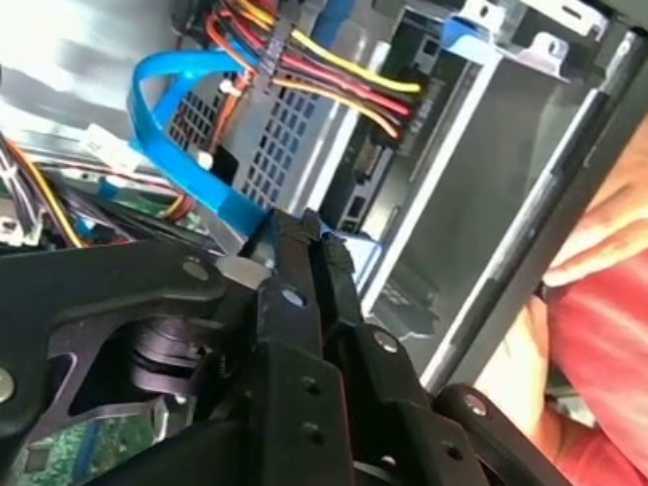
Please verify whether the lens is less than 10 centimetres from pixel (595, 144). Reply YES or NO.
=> NO
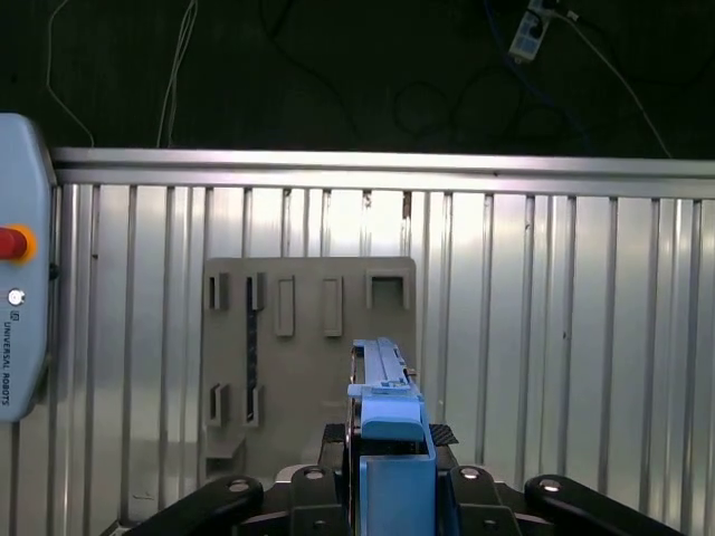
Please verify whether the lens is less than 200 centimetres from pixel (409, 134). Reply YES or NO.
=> YES
